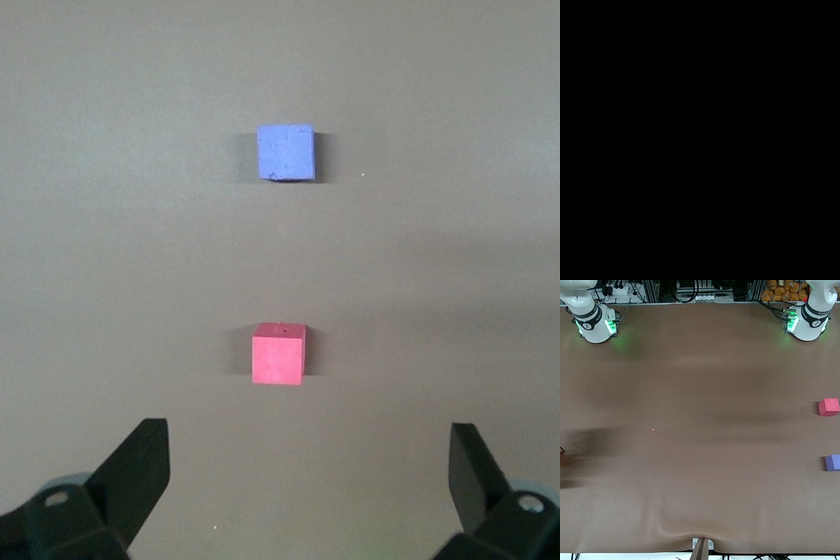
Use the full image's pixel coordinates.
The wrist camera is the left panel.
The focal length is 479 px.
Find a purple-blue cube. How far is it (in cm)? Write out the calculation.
Position in the image: (284, 153)
Edge pixels: (257, 153), (315, 153)
Apparent size = 315 − 257 = 58 px
Real size ≈ 6.5 cm
Depth = focal length × real size ÷ apparent size = 479 × 6.5 ÷ 58 = 53.7 cm
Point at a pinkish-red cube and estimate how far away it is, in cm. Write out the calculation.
Position in the image: (278, 353)
Edge pixels: (277, 384), (279, 322)
Apparent size = √((279 − 277)² + (384 − 322)²) = 62 px
Real size ≈ 7.8 cm
Depth = focal length × real size ÷ apparent size = 479 × 7.8 ÷ 62 = 60.3 cm
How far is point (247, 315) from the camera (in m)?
0.623
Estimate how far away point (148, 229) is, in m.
0.604
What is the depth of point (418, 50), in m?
0.571
